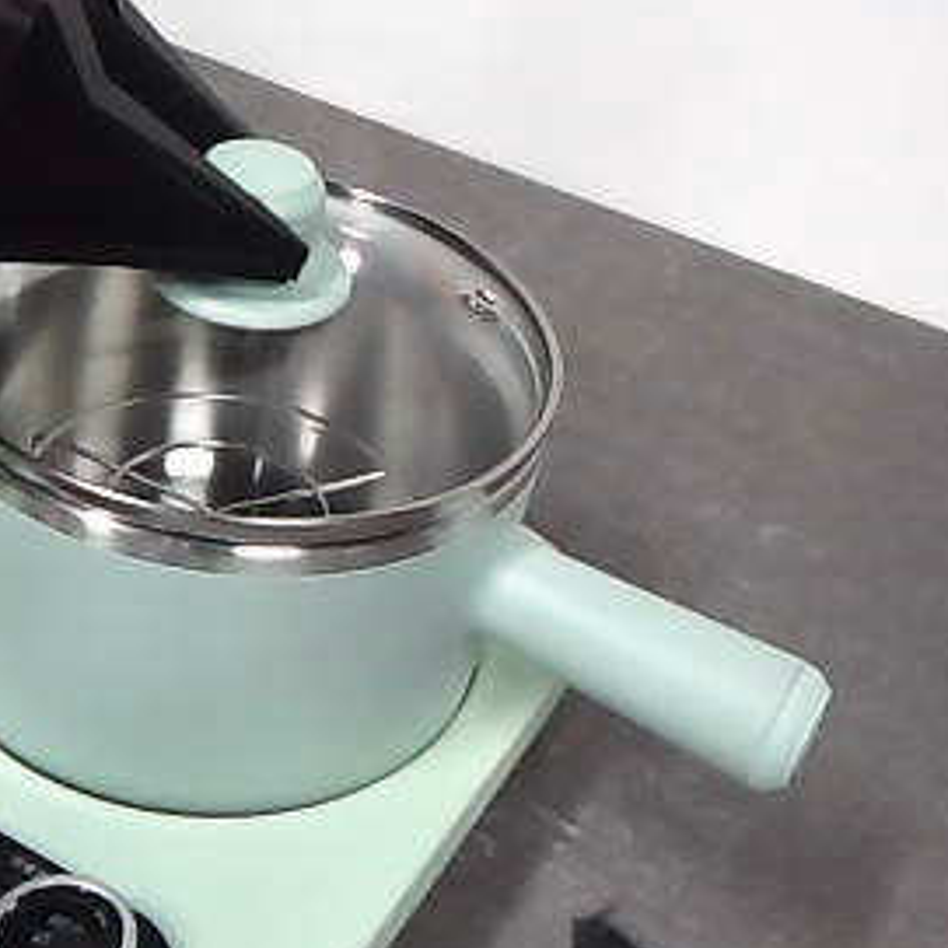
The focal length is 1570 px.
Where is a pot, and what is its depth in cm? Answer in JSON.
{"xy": [225, 550], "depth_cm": 32.8}
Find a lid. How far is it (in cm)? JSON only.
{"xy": [320, 421], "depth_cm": 42.8}
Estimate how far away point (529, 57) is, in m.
0.760
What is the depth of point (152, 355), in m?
0.427
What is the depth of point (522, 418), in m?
0.380
